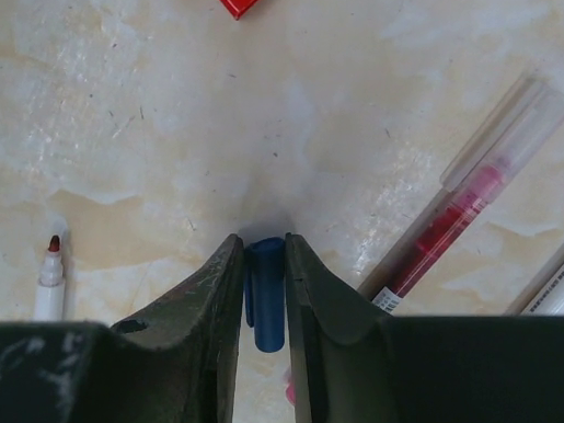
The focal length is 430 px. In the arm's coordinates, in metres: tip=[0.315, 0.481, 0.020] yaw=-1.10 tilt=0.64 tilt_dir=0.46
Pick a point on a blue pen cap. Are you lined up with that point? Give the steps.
Blue pen cap: at (265, 255)
Where the gripper would land if lowered vertically: (265, 238)
Gap right in the image ≈ 0.000 m
Gap up in the image ≈ -0.004 m
Image right, in the arm's axes = (cos(yaw), sin(yaw)) = (cos(-1.10), sin(-1.10)) = (0.454, -0.891)
Image up, in the arm's axes = (-sin(yaw), cos(yaw)) = (0.891, 0.454)
Move = gap right × image right + gap up × image up = 0.000 × (0.454, -0.891) + (-0.004) × (0.891, 0.454) = (-0.004, -0.002) m
Target = tip + move = (0.315, 0.481) + (-0.004, -0.002) = (0.311, 0.479) m
Distance to move = √((-0.004)² + (-0.002)²) = 0.004 m
Lined up (within 0.02 m)? 0.004 < 0.02, so yes
